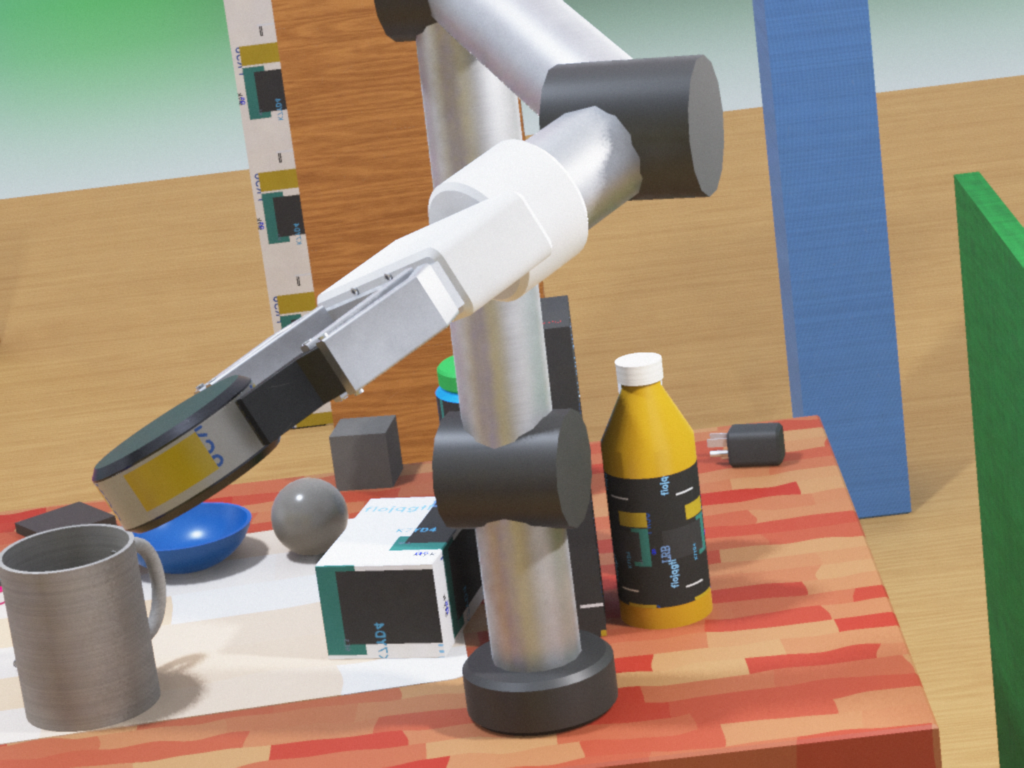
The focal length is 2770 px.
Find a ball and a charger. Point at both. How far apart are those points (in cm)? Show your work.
Ball: at (309, 516), depth ≈ 199.8 cm
Charger: at (750, 444), depth ≈ 209.2 cm
Gap in the image plane ≈ 33.0 cm
Depth gap = 209.2 - 199.8 = 9.4 cm
Total distance = √(gap in the image plane² + depth gap²) = √(33.0² + 9.4²) = 34.3 cm
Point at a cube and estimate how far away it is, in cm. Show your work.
Position in the image: (366, 453)
Edge pixels: (363, 417), (368, 488)
Span in pixels = √((368 - 363)² + (488 - 417)²) = 71 px
Real span ≈ 5.8 cm
Depth = focal length · real span / span in pixels = 2770 · 5.8 / 71 = 226.3 cm
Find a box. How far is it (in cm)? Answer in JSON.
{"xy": [398, 583], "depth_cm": 180.0}
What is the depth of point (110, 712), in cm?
176.6
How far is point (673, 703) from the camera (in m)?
1.696
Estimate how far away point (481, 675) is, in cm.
168.5
